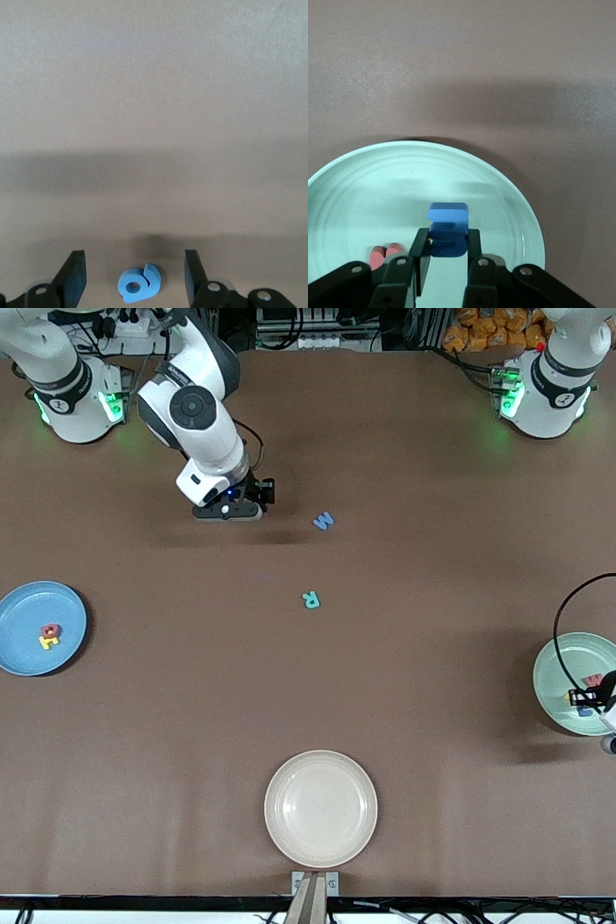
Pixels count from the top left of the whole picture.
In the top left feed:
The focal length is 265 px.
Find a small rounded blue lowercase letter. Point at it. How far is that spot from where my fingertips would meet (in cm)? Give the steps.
Where the fingertips would meet: pixel (134, 260), depth: about 16.4 cm
Small rounded blue lowercase letter: pixel (139, 283), depth: about 19.7 cm
Forward = object depth - fingertip depth = 19.7 - 16.4 = 3.3 cm
Right of the fingertips: about 0.1 cm
Down from the fingertips: about 3.0 cm
Total distance = sqrt(forward^2 + right^2 + down^2) = sqrt(3.3^2 + 0.1^2 + 3.0^2) = 4.5 cm
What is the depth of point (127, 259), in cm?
20.4
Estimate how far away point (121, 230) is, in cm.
19.9
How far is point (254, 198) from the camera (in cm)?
18.2
